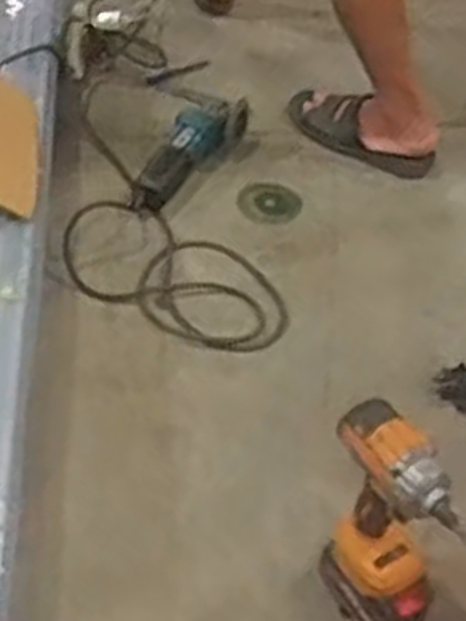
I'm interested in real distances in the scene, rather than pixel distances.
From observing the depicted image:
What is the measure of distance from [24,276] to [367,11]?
664 millimetres

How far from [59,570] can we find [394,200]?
2.640ft

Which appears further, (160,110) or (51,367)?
(160,110)

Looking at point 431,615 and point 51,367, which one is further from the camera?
point 51,367

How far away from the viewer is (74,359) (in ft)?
4.967

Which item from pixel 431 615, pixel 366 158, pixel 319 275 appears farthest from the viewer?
pixel 366 158

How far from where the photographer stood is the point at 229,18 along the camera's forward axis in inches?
83.62

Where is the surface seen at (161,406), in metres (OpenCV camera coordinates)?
(-0.091, 0.120, 1.433)

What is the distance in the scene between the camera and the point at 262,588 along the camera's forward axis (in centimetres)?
126.7

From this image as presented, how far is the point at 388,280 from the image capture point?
1.597 m

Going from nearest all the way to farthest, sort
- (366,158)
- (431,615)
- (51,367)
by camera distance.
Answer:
(431,615) < (51,367) < (366,158)

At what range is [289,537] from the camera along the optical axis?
130.8 cm

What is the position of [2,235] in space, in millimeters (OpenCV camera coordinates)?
(-295, -96, 1412)

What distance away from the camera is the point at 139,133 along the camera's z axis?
1.864 meters

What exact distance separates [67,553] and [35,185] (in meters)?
0.508

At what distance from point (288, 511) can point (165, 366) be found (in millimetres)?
266

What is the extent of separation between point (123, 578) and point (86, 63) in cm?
97.1

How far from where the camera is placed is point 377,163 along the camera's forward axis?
5.914 ft

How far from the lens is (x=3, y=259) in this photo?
4.556 feet

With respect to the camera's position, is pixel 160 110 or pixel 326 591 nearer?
pixel 326 591

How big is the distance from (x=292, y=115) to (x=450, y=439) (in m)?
0.750

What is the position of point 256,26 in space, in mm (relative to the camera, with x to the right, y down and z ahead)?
(45, -550, 2100)

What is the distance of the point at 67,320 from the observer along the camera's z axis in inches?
61.09
